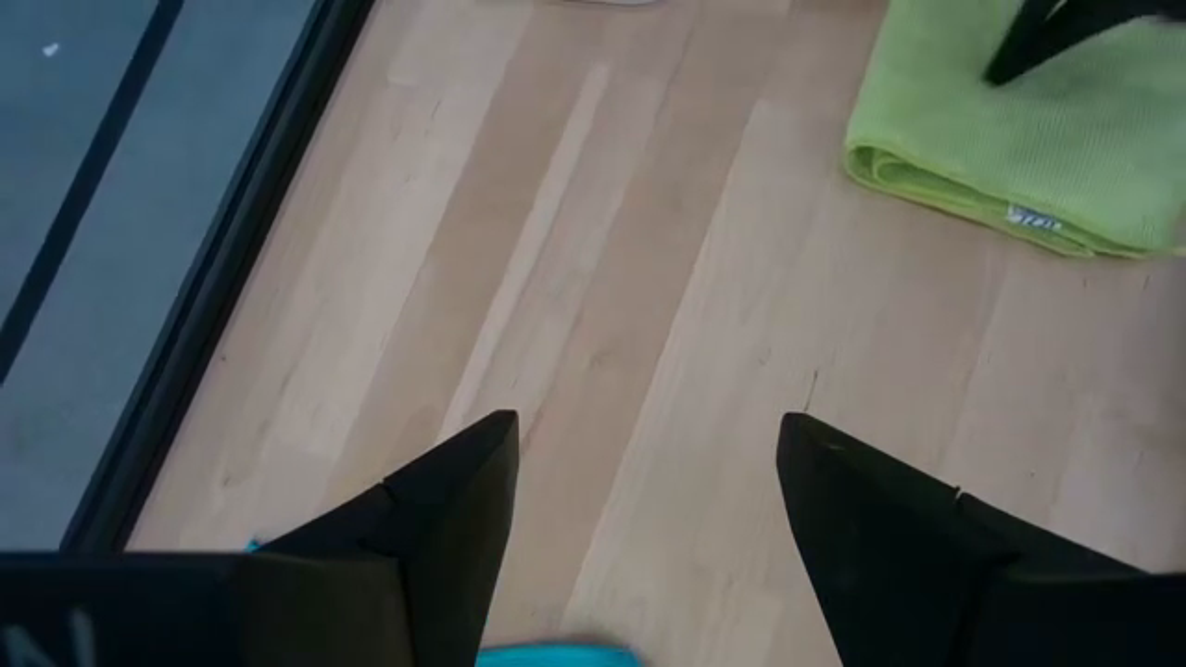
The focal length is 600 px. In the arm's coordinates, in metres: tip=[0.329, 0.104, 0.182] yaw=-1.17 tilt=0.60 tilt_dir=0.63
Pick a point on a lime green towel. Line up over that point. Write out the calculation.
Lime green towel: at (1044, 156)
Spot straight below the gripper: (680, 468)
Error right in the image ≈ 0.180 m
Error up in the image ≈ 0.145 m
Image right, in the arm's axes = (cos(yaw), sin(yaw)) = (cos(-1.17), sin(-1.17)) = (0.390, -0.921)
Image up, in the arm's axes = (-sin(yaw), cos(yaw)) = (0.921, 0.390)
Move = error right · image right + error up · image up = 0.180 · (0.390, -0.921) + 0.145 · (0.921, 0.390) = (0.204, -0.109) m
New position = tip + move = (0.329, 0.104) + (0.204, -0.109) = (0.533, -0.005) m
Distance to move = √(0.204² + (-0.109)²) = 0.231 m
Already lined up (within 0.02 m)? 0.231 ≥ 0.02, so no
